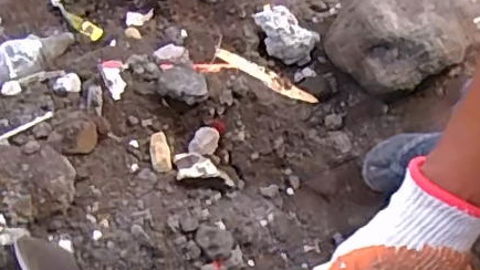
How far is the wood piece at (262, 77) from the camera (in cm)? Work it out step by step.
Opposite edges: (216, 52), (315, 103)
Actual span ≈ 21.3 cm
Apparent span = √((315 − 216)² + (103 − 52)²) = 111 px
Focal length ≈ 620 px
Depth = focal length × actual span / apparent span = 620 × 21.3 / 111 = 119.0 cm
